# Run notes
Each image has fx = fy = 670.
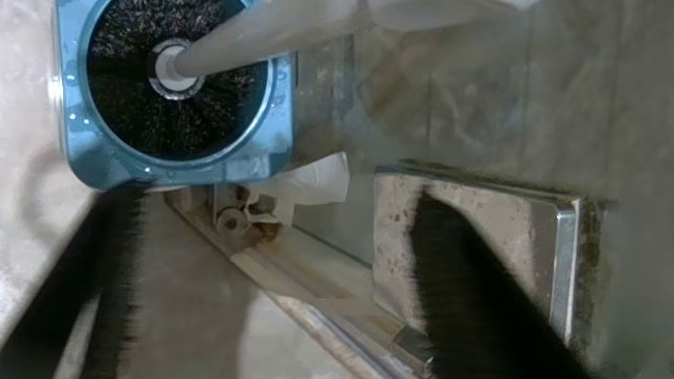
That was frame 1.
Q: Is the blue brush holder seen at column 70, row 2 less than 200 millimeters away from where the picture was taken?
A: nope
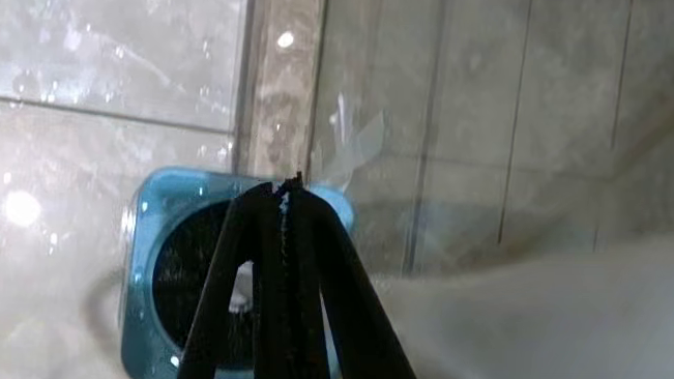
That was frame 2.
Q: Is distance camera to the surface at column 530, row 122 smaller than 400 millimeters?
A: nope
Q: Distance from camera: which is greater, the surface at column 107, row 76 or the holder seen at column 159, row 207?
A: I think the surface at column 107, row 76.
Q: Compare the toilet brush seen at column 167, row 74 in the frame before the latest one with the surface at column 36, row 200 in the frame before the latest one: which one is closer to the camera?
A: Looks like the toilet brush seen at column 167, row 74 in the frame before the latest one.
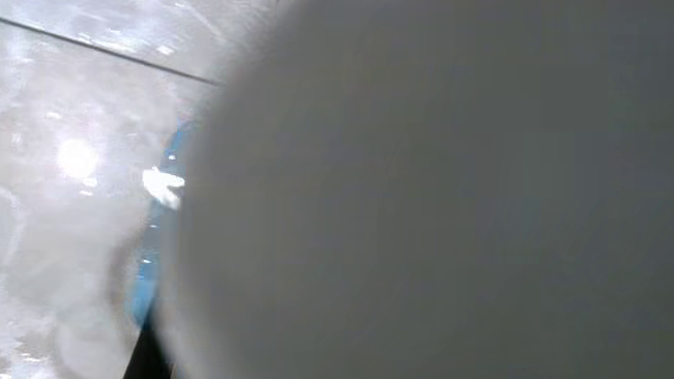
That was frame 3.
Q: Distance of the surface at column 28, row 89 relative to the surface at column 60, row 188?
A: Roughly 67 millimeters in a straight line.
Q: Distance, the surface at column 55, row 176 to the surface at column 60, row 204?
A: I'd say 19 millimeters.
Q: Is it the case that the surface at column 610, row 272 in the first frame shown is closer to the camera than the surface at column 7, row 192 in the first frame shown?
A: yep
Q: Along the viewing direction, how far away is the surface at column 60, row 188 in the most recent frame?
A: Roughly 409 millimeters.
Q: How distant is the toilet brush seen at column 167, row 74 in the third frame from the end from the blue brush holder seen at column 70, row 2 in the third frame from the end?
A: It's about 46 millimeters.
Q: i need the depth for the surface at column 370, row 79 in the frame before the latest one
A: Approximately 440 millimeters.
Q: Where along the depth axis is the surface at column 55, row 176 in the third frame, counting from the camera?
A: Approximately 408 millimeters.
